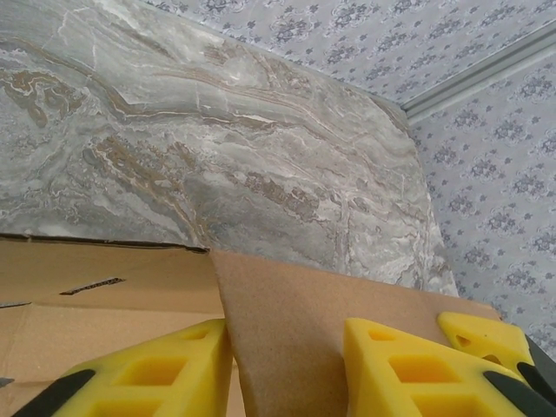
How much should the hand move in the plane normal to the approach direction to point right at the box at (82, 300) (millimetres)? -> To line the gripper up with the box at (82, 300) in its own frame, it should move 152 millimetres left and 98 millimetres down.
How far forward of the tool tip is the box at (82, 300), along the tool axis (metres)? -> Along the tool axis, the box at (82, 300) sits beyond the tool tip by 0.128 metres.
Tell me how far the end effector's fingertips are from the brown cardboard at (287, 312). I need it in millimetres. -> Straight-line range from the fingertips to the brown cardboard at (287, 312): 7 millimetres.
